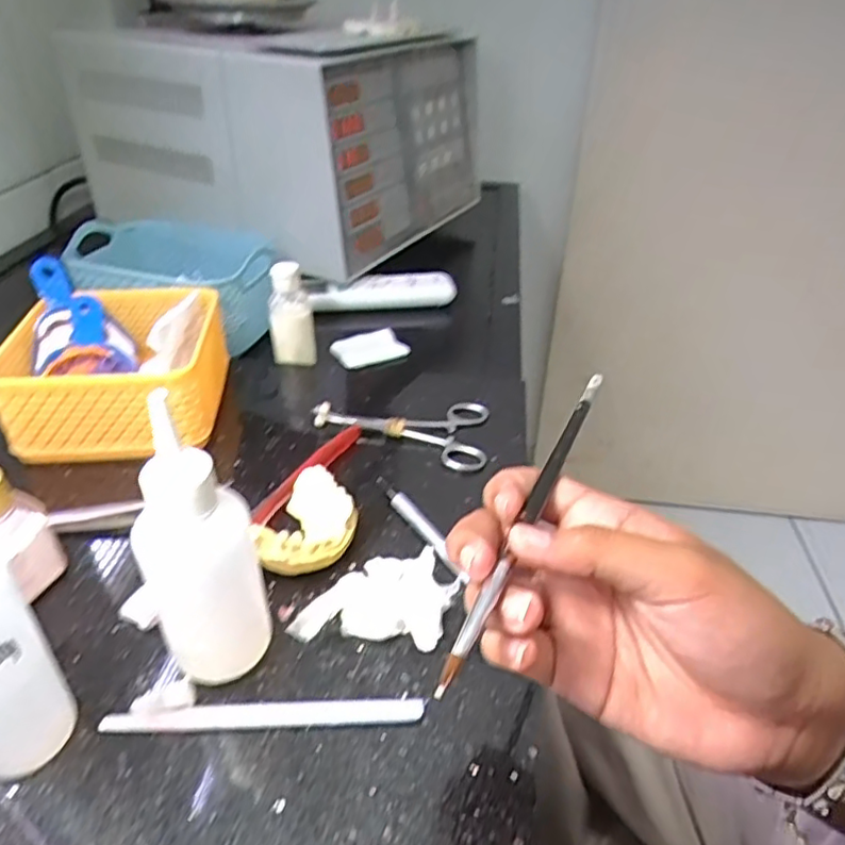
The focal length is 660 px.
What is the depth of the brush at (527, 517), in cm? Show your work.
Opposite edges: (601, 374), (435, 699)
True size across the view ≈ 13.4 cm
Size in the image = √((601 - 435)² + (699 - 374)²) = 365 px
Depth = focal length · true size / size in the image = 660 · 13.4 / 365 = 24.2 cm
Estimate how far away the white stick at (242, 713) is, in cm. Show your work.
Opposite edges: (100, 722), (423, 709)
True size across the view ≈ 14.3 cm
Size in the image = √((423 - 100)² + (722 - 709)²) = 323 px
Depth = focal length · true size / size in the image = 660 · 14.3 / 323 = 29.2 cm
